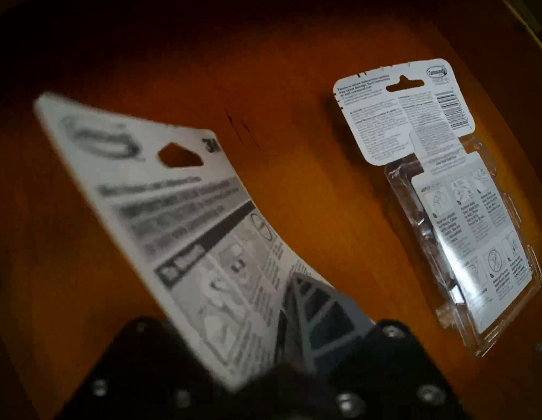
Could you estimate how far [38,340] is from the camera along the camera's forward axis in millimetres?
101

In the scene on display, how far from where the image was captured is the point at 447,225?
0.441ft

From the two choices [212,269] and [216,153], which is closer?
[212,269]

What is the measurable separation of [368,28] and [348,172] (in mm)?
149

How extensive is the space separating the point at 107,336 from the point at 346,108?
170 mm

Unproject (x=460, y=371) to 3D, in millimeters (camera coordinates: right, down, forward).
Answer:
(121, 103, 144)

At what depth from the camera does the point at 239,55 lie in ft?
0.562

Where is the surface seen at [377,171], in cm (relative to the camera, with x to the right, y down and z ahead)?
(7.0, -2.5, 16.9)

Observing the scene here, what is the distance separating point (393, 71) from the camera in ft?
0.505

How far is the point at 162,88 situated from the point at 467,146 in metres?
0.196

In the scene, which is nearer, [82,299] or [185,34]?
[82,299]

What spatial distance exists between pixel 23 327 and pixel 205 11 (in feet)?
0.754

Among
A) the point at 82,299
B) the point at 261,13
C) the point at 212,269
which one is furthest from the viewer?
the point at 261,13

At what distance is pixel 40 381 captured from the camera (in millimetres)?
96

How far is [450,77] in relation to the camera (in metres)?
0.165

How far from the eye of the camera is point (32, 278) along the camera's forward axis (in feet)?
0.354

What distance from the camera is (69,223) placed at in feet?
0.392

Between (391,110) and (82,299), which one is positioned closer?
(82,299)

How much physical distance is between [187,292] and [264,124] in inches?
5.03

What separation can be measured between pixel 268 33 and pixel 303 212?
0.455 ft

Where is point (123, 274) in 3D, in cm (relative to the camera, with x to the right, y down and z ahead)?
(-7.1, 3.1, 12.0)

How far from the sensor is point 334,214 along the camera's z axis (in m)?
0.154

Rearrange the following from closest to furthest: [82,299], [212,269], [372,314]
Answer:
[212,269] → [82,299] → [372,314]
